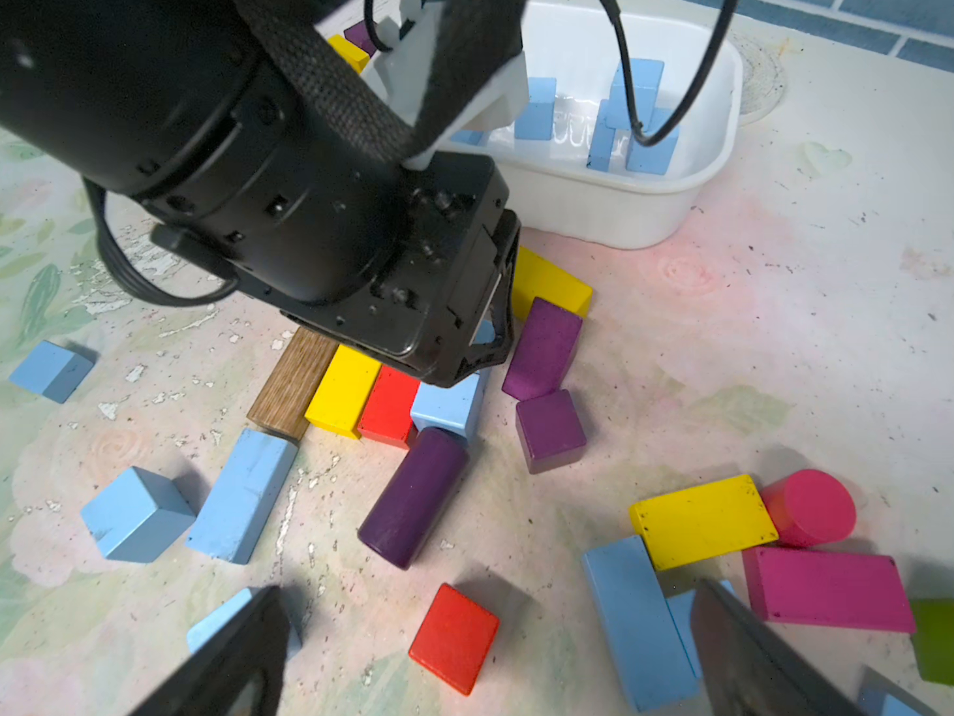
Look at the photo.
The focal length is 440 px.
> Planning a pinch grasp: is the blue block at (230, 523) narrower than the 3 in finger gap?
yes
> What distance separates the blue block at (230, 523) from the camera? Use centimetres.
Roughly 22.3 cm from the viewpoint.
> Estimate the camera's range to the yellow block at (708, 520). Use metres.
Around 0.210 m.
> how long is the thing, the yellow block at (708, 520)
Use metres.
About 0.060 m, I think.
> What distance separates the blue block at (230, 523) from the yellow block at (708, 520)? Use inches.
My estimate is 9.3 in.
